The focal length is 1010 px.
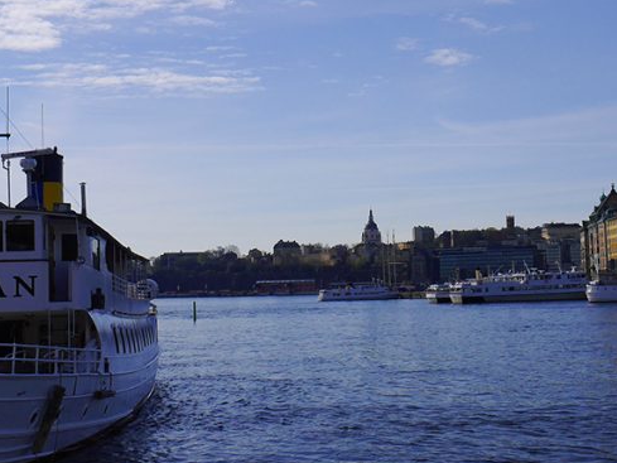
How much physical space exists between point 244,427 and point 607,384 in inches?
740

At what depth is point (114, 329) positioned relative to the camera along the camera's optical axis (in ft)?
121

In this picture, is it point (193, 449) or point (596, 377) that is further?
point (596, 377)

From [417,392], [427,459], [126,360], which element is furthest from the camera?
[417,392]

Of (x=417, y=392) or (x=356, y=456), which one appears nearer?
(x=356, y=456)

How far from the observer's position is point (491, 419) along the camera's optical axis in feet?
127

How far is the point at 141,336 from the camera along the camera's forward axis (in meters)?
46.9

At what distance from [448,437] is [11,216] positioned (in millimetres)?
16019

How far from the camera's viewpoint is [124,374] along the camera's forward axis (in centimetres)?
3866

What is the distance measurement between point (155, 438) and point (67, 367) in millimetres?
8189

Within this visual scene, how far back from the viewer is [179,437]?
38.8m

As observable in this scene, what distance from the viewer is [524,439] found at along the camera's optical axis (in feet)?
110

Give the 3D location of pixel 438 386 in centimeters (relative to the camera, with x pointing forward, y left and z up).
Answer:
(5186, -666, -788)

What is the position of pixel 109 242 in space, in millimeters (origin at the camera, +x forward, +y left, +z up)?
(39103, 7442, -391)

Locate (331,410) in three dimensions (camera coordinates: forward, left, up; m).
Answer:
(44.33, -1.03, -7.68)

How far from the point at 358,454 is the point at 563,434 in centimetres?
724

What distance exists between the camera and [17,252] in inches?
1172

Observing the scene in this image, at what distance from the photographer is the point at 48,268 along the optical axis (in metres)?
29.8

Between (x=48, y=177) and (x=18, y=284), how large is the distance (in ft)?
25.9

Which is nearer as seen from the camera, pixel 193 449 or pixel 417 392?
pixel 193 449

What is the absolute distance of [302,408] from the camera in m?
45.9

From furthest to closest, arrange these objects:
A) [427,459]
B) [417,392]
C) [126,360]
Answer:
[417,392] > [126,360] > [427,459]

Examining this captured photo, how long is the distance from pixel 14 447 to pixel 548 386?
28.7 metres
